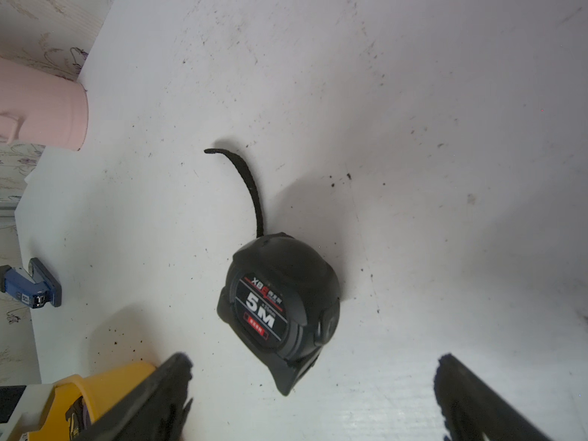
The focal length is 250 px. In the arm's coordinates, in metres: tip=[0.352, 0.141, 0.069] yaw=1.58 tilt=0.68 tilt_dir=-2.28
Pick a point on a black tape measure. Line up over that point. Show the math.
Black tape measure: pixel (278, 305)
Spot straight below the gripper: (364, 311)
Gap right in the picture: about -0.033 m
Gap up in the picture: about 0.009 m
Picture right, in the arm's axes = (cos(yaw), sin(yaw)) = (cos(1.58), sin(1.58)) = (-0.009, 1.000)
Picture up, in the arm's axes = (-sin(yaw), cos(yaw)) = (-1.000, -0.009)
Move = gap right * picture right + gap up * picture up = -0.033 * (-0.009, 1.000) + 0.009 * (-1.000, -0.009) = (-0.009, -0.033) m
New position = tip + move = (0.352, 0.141) + (-0.009, -0.033) = (0.343, 0.108) m
Distance to move = sqrt((-0.009)^2 + (-0.033)^2) = 0.034 m
Already lined up (within 0.02 m)? 0.034 >= 0.02, so no
